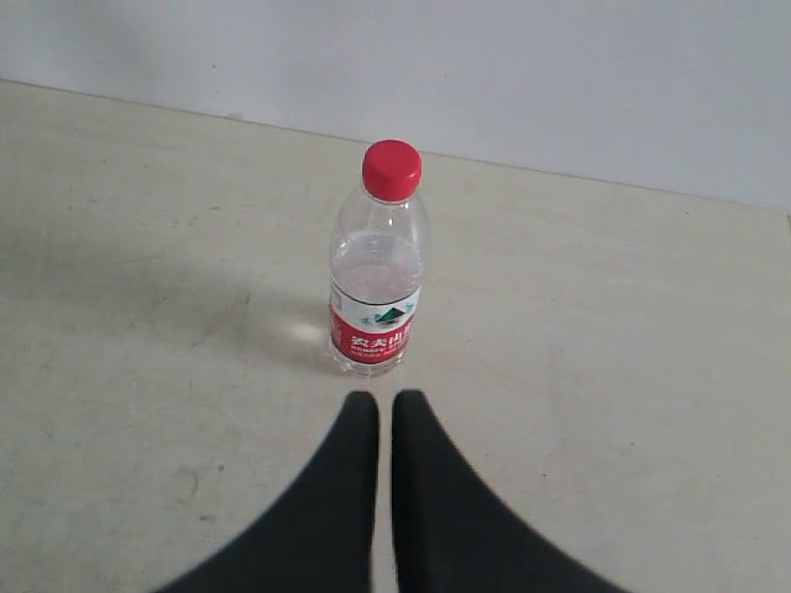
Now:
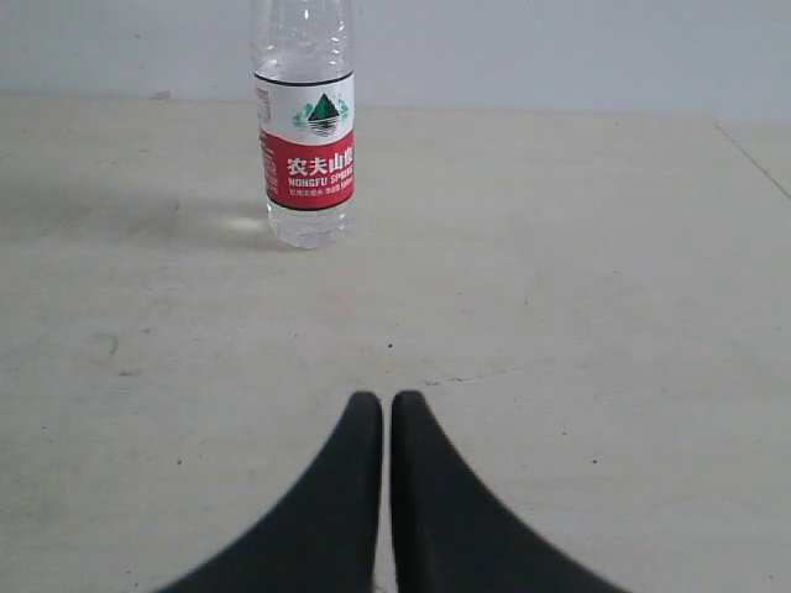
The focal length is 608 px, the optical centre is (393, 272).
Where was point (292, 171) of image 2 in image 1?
[355, 342]
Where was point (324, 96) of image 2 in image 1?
[393, 309]
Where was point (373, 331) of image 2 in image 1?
hidden
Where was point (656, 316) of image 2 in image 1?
[656, 509]
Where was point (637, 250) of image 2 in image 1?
[660, 416]
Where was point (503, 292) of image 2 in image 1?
[527, 458]
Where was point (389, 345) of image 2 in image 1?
hidden
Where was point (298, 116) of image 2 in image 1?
[367, 319]
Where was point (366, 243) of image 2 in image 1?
[414, 374]
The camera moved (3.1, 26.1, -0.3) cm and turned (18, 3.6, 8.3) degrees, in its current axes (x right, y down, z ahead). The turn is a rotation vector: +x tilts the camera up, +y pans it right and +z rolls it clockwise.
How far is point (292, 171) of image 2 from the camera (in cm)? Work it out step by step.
Match in image 1: (355, 342)
Lens distortion: small
With the camera's turn undone = (355, 342) rotated by (-18, -3.6, -8.3) degrees = (337, 559)
Parallax in y = 559 - 171 = 388 px
Pixels from centre = 559 - 272 = 287 px
Depth = (focal length * move down - pixels from centre * move ahead) / parallax = (608 * 26.1 - 287 * (-0.3)) / 388 = (15868.8 - (-86.1)) / 388 = 15954.9 / 388 = 41.1 cm
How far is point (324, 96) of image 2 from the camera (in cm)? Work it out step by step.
Match in image 1: (393, 309)
Lens distortion: small
With the camera's turn undone = (393, 309) rotated by (-18, -3.6, -8.3) degrees = (374, 513)
Parallax in y = 513 - 96 = 417 px
Pixels from centre = 513 - 272 = 241 px
Depth = (focal length * move down - pixels from centre * move ahead) / parallax = (608 * 26.1 - 241 * (-0.3)) / 417 = (15868.8 - (-72.3)) / 417 = 15941.1 / 417 = 38.2 cm
